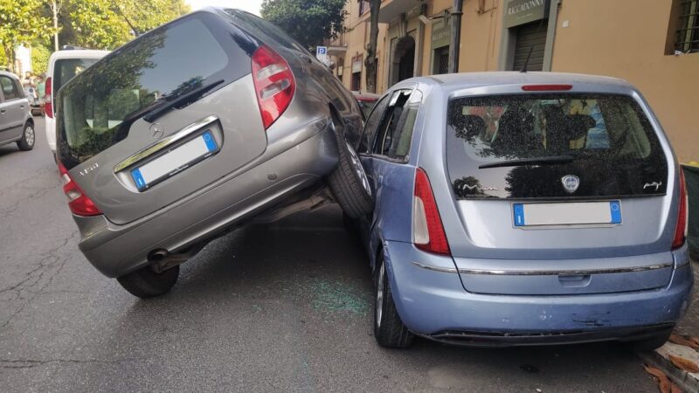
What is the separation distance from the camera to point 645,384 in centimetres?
268

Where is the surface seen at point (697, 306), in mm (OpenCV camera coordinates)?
(2379, 755, 3451)

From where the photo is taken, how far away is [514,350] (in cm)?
300

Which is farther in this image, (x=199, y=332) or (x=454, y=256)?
(x=199, y=332)

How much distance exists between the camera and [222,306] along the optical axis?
3609 mm

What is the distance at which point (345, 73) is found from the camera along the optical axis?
2950 centimetres

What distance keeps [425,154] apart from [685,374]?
70.5 inches

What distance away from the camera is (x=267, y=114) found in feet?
9.75

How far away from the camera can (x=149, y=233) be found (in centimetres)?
307

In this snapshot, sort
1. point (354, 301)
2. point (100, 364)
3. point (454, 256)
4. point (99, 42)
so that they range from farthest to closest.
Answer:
1. point (99, 42)
2. point (354, 301)
3. point (100, 364)
4. point (454, 256)

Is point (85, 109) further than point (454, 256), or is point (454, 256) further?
point (85, 109)

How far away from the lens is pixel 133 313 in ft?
11.5

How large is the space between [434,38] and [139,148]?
13288mm

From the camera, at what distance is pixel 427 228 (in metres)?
2.45

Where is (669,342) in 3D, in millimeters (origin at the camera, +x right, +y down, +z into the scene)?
(1871, 855, 2951)

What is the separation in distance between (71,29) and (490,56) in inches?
1424

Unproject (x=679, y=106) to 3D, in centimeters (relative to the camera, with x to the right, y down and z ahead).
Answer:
(398, -109, 610)

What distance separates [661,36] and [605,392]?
17.9 ft

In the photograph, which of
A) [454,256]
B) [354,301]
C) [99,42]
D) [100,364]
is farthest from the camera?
[99,42]

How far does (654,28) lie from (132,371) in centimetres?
700

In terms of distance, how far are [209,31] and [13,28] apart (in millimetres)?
18739

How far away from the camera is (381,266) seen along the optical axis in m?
3.04
